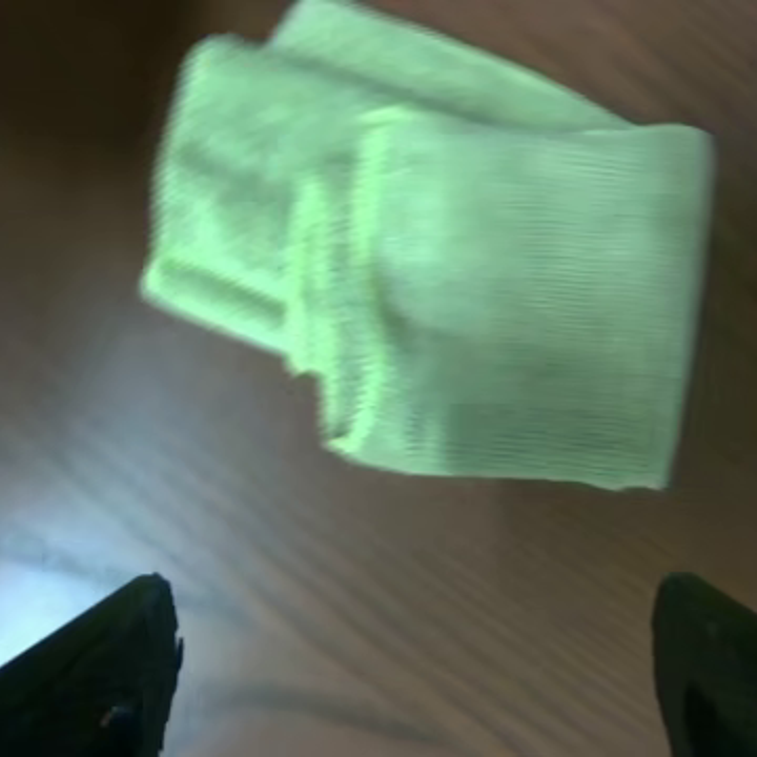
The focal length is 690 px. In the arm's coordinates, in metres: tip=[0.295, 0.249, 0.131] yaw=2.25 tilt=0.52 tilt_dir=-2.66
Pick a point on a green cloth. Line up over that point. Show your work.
Green cloth: at (434, 230)
Going straight down, the gripper lands at: (363, 509)
Gap right in the image: about 0.019 m
Gap up in the image: about 0.087 m
Image right, in the arm's axes = (cos(yaw), sin(yaw)) = (cos(2.25), sin(2.25)) = (-0.628, 0.778)
Image up, in the arm's axes = (-sin(yaw), cos(yaw)) = (-0.778, -0.628)
Move = gap right * image right + gap up * image up = 0.019 * (-0.628, 0.778) + 0.087 * (-0.778, -0.628) = (-0.080, -0.040) m
Target = tip + move = (0.295, 0.249) + (-0.080, -0.040) = (0.215, 0.209) m
Length of the move = sqrt((-0.080)^2 + (-0.040)^2) = 0.089 m
Already lined up (within 0.02 m)? 0.089 >= 0.02, so no
